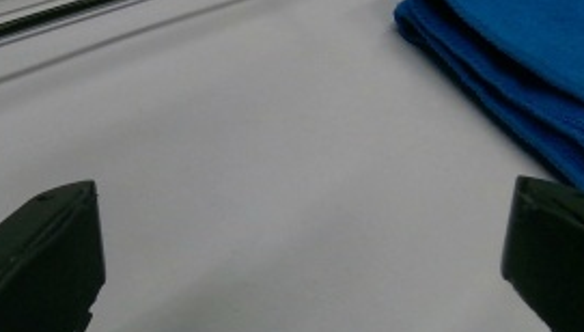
**Question:** how about the spot at (266, 31), is it farther than 40 cm from the camera
Write 1 for yes and 0 for no.
**Answer:** 0

**Question:** need distance the spot at (74, 289) to the spot at (335, 322)
[centimetres] Use a full sentence.
**Answer:** The straight-line distance between the spot at (74, 289) and the spot at (335, 322) is 8.4 cm.

**Question:** The spot at (335, 322) or the spot at (74, 205), farther from camera? Use a full sentence.
**Answer:** Given the spot at (335, 322) and the spot at (74, 205), the farther one from the lens is the spot at (335, 322).

**Question:** Compared with the spot at (285, 279), is the spot at (74, 289) farther from the camera? Write 1 for yes and 0 for no.
**Answer:** 0

